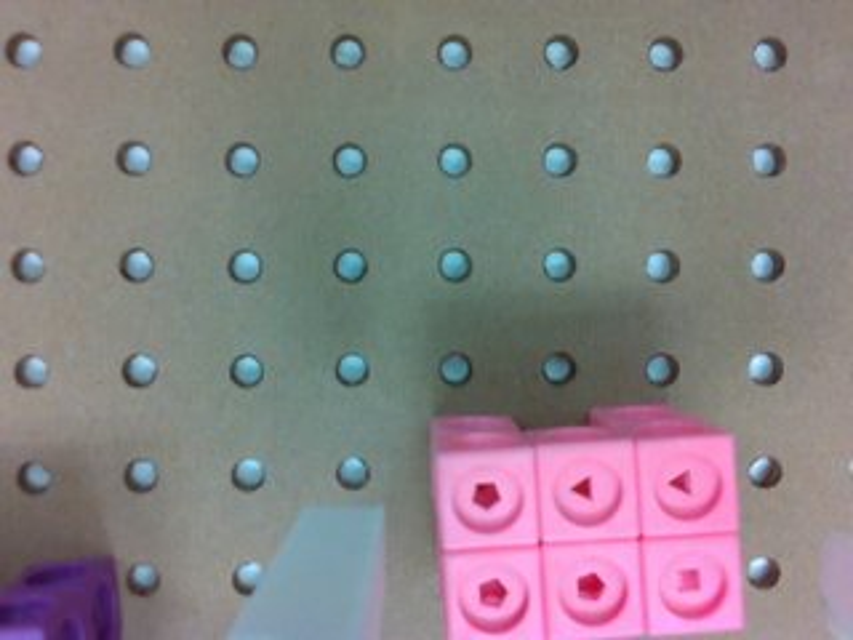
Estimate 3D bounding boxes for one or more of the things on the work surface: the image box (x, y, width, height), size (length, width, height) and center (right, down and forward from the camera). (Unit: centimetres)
pink block: [432, 419, 106, 130]; [2.1, 2.0, 4.1]; [1.1, 3.3, 18.0] cm

